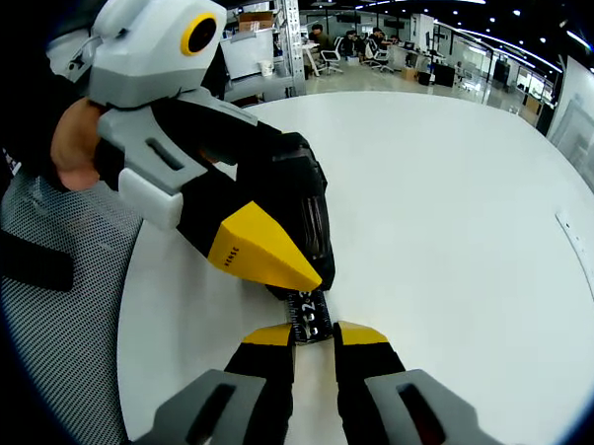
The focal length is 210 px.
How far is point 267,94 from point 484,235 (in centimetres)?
94.8

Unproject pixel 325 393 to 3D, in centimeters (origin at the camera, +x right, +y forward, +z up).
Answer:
(1.5, 9.3, -10.2)

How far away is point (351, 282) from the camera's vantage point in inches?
5.45

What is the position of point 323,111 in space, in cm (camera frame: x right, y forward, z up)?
(4.4, 33.1, 19.5)

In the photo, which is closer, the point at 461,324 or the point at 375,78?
the point at 461,324

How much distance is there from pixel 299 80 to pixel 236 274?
3.000ft

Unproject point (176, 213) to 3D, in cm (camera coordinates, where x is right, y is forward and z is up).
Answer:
(-4.6, 7.0, 0.4)

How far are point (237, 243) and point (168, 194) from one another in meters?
0.032

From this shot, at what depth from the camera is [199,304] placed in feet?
0.465

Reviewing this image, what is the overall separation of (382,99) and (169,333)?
0.513 metres

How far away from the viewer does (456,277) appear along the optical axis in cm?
12.3

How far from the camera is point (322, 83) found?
2936 millimetres

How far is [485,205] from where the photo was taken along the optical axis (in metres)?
0.160

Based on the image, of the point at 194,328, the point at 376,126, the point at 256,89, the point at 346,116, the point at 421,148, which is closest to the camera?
the point at 194,328

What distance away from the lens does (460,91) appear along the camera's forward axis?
9.077 ft

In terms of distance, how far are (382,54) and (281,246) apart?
5.338m

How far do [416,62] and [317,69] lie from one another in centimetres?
211.0

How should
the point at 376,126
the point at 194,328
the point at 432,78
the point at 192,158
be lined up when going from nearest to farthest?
the point at 192,158 → the point at 194,328 → the point at 376,126 → the point at 432,78

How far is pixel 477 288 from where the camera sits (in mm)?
113

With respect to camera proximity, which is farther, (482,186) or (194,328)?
(482,186)

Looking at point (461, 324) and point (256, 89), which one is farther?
point (256, 89)

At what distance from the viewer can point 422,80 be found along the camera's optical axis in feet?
9.302

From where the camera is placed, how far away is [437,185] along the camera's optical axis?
0.187m
